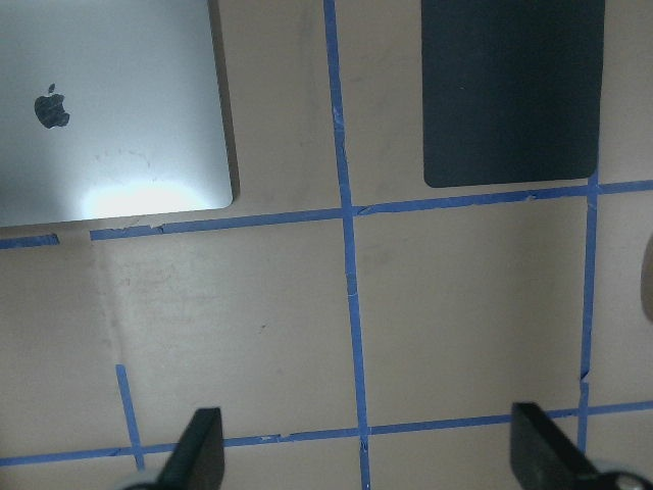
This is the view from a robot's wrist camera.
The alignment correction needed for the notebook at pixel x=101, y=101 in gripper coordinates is 0.217 m to the left and 0.156 m up.
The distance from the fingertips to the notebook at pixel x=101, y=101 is 0.390 m.
